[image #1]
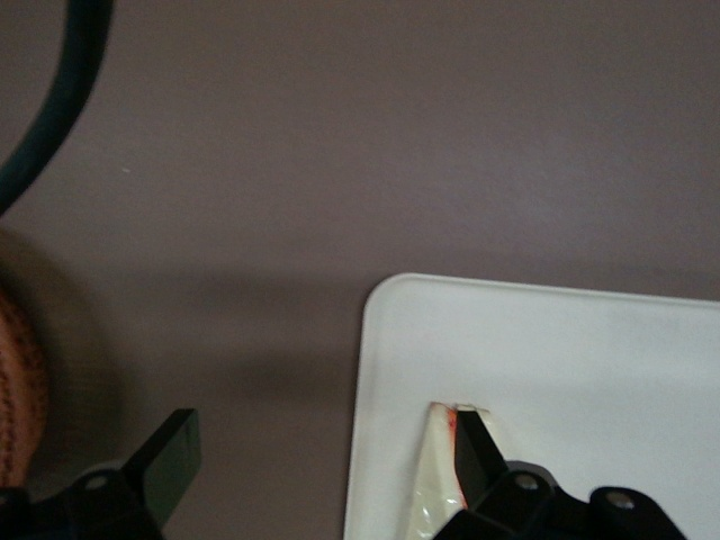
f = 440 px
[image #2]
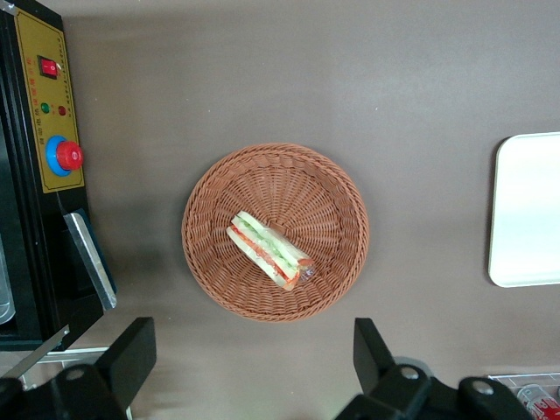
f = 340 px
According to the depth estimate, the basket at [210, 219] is 57.0 cm from the camera.
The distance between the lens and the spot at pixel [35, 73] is 43.8 cm.
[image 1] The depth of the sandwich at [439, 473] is 33.5 cm.
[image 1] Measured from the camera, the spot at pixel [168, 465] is 12.5 cm away.
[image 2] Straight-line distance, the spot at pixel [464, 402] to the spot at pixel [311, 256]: 48.7 cm.
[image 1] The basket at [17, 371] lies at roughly 29.2 cm from the camera.
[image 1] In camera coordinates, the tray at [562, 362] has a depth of 32.7 cm.
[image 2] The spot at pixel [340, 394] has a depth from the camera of 66.3 cm.
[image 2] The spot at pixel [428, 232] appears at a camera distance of 58.6 cm.
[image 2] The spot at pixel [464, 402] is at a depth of 9.4 cm.
